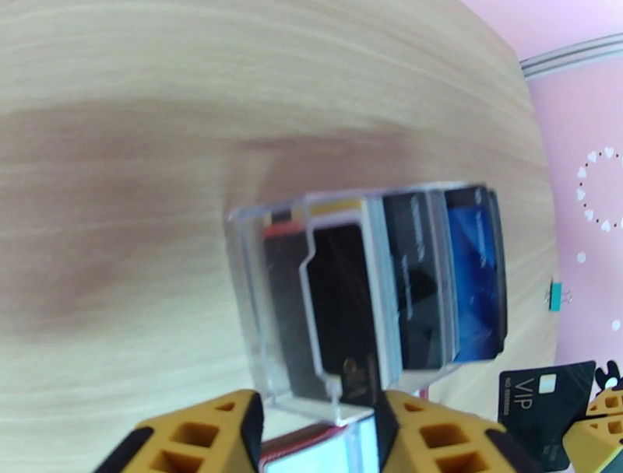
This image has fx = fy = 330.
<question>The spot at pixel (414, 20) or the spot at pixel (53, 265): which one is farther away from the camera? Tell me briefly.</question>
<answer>The spot at pixel (414, 20) is further.</answer>
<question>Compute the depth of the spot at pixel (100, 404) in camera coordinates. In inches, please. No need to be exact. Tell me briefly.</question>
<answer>Roughly 4 inches from the viewpoint.</answer>
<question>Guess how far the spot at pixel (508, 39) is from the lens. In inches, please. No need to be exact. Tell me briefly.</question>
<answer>17 inches from the camera.</answer>
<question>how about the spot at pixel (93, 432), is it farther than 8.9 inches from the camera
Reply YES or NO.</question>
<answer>NO</answer>
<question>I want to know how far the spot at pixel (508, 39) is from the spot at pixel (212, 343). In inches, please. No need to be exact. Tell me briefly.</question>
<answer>It comes to 27 inches.</answer>
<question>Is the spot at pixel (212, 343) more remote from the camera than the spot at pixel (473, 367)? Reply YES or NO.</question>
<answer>NO</answer>
